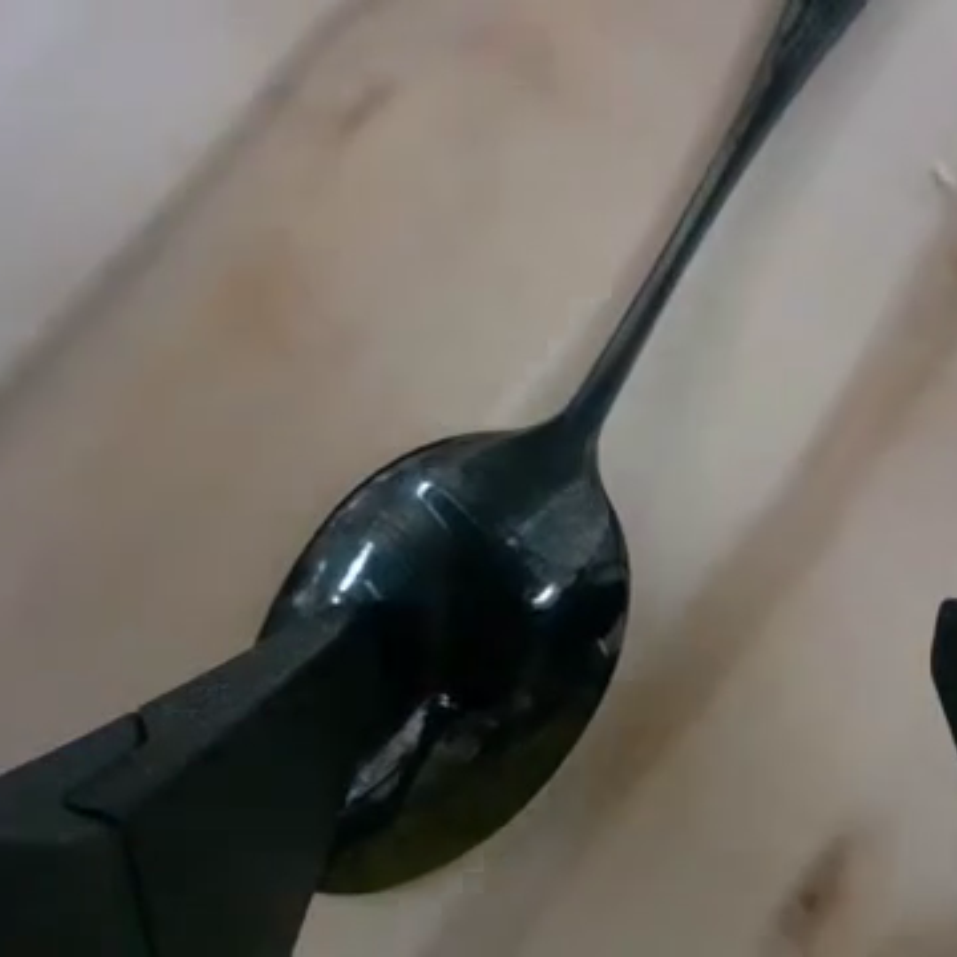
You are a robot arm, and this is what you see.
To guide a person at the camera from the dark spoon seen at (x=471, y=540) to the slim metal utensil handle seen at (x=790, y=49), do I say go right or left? Right.
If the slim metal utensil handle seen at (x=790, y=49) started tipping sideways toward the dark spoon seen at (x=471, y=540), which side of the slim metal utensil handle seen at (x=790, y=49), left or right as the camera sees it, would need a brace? Left.
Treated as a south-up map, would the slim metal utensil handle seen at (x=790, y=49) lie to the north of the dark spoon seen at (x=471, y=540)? No.
